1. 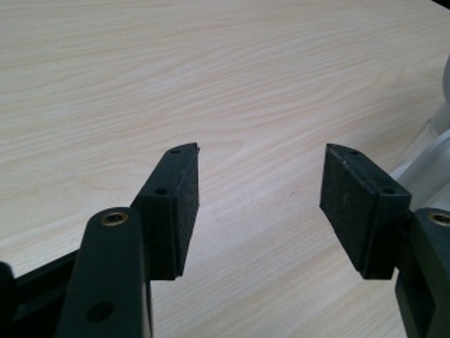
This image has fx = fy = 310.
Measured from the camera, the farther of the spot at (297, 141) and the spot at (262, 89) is the spot at (262, 89).
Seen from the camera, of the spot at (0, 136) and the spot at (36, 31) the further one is the spot at (36, 31).
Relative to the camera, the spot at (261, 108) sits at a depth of 0.278 m.
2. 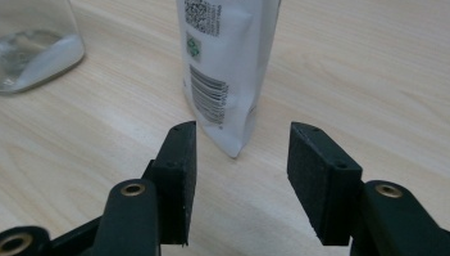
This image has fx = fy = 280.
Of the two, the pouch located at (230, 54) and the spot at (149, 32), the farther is the spot at (149, 32).
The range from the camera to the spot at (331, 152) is 0.079 m.
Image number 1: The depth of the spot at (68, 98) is 0.260 m.
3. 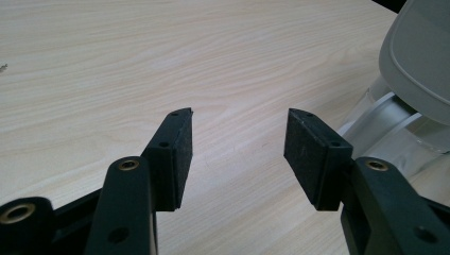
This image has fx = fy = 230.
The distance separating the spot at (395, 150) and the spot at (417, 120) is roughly 0.030 m.
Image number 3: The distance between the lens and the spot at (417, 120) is 0.150 m.
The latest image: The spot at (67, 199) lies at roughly 0.166 m from the camera.
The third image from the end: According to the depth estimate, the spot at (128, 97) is 0.268 m from the camera.
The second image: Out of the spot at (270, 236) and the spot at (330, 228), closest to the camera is the spot at (330, 228).
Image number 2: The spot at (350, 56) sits 0.247 m from the camera.
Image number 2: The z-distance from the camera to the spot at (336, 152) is 0.079 m.
